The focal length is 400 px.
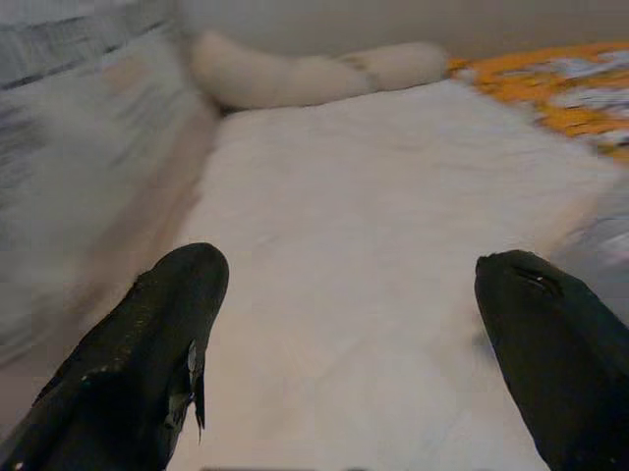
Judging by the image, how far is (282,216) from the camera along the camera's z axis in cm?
61.3

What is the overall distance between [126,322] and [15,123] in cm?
43.2

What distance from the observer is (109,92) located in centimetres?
58.2

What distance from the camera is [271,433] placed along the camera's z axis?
0.320m

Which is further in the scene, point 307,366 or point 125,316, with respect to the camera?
point 307,366

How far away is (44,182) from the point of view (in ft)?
1.332

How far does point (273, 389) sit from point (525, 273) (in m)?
0.310

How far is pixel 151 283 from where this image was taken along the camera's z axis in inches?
3.03

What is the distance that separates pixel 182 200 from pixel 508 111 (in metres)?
0.711

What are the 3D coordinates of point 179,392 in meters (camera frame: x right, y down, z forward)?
(-0.025, 0.028, 0.072)

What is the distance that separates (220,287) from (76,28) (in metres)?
0.631

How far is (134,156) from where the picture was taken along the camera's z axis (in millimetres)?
598

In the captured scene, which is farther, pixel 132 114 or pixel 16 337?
pixel 132 114

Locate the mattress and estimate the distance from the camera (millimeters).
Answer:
(374,216), 585 millimeters

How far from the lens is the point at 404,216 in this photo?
0.577 meters

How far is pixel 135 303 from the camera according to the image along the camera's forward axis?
0.230 ft

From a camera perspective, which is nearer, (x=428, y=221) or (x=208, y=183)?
(x=428, y=221)

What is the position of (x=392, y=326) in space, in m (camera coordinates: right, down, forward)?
(0.073, 0.087, 0.401)
